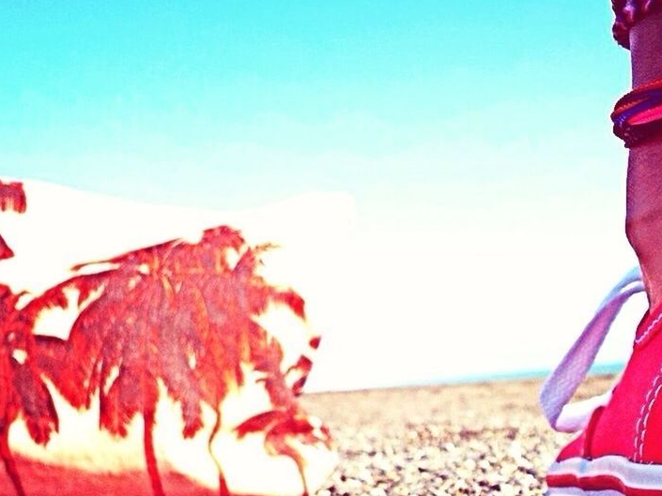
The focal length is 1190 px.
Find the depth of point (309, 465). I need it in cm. 37.7 cm
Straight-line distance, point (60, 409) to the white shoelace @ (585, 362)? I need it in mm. 161 mm
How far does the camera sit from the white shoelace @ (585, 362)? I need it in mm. 275 mm
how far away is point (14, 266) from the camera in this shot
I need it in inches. 13.9 in
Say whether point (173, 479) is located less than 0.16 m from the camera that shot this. No
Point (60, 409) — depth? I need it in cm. 34.8 cm
